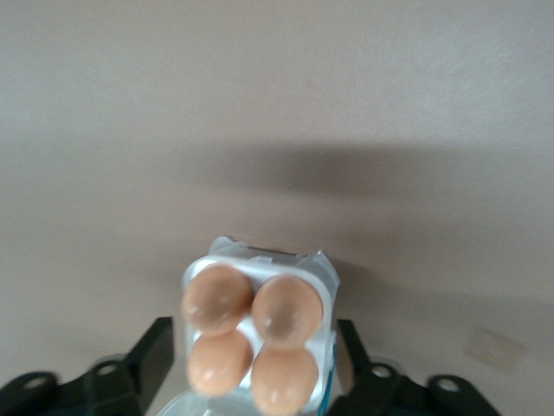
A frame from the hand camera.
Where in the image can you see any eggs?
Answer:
286,310
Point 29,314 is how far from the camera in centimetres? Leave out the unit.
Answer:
34.6
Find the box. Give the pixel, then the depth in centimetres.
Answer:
327,279, 21.0 centimeters
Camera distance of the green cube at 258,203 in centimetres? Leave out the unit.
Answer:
Green cube not visible
